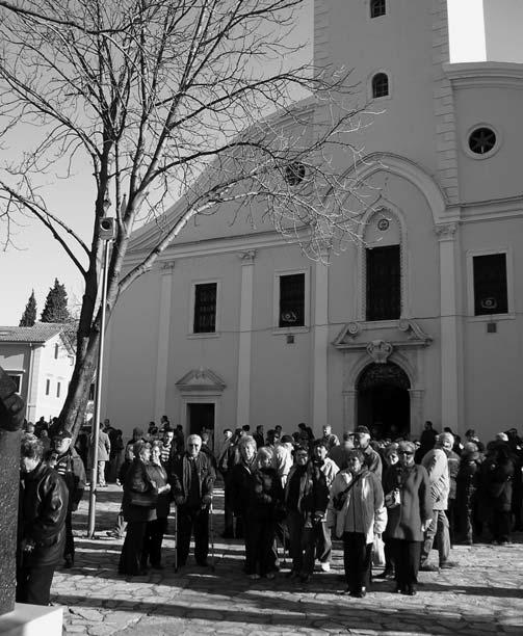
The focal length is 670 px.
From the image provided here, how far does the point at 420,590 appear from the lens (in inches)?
298

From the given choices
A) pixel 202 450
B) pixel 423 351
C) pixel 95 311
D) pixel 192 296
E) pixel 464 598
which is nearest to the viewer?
pixel 464 598

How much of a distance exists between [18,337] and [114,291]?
36.5m

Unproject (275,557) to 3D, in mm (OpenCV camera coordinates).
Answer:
(172, 3058, 8547)

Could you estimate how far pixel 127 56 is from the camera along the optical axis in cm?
641

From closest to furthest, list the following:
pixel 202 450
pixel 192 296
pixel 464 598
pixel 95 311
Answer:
1. pixel 464 598
2. pixel 202 450
3. pixel 95 311
4. pixel 192 296

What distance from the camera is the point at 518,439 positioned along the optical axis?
1405 centimetres

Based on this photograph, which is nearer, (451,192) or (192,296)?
(451,192)

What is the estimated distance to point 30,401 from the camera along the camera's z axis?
43531 mm

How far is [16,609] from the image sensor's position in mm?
3068

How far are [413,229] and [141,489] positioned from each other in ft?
45.8

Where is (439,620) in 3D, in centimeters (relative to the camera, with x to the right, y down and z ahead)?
(170, 289, 639)

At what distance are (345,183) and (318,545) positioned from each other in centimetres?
1477

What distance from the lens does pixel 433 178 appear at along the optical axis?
65.5 ft

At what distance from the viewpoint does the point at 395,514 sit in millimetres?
7699

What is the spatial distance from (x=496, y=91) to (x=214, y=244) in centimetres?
1012

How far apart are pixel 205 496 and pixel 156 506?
656mm

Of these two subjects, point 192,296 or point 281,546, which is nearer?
point 281,546

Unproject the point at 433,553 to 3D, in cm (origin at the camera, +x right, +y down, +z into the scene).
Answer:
(244, 335, 954)

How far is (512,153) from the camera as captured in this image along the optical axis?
1936 centimetres

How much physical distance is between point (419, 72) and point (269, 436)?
12.7 meters

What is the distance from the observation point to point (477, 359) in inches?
730

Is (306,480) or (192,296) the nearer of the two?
(306,480)
